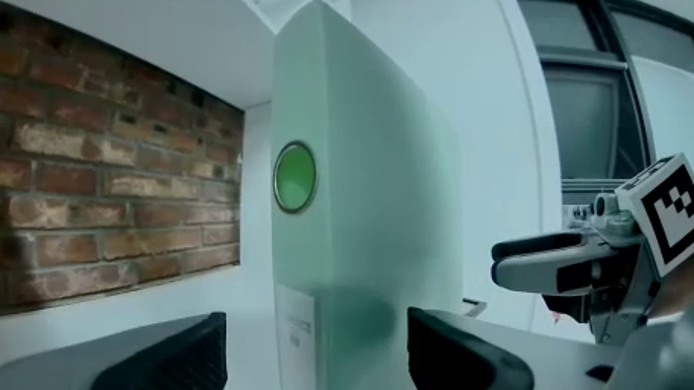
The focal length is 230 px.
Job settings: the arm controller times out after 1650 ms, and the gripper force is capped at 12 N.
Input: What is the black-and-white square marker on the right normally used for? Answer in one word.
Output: Tracking
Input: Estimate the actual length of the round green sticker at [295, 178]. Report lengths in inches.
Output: 1.0
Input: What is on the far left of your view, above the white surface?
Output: A brick wall
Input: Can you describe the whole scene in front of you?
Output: A pale green, box-like object with a round green spot on its narrow side stands upright in front of your gripper's dark-tipped fingers. There is a brick wall on the left and a dark-framed window at the upper right. Another gripper with a black-and-white marker on it reaches in from the right.
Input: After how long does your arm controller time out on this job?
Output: It times out after 1650 ms.
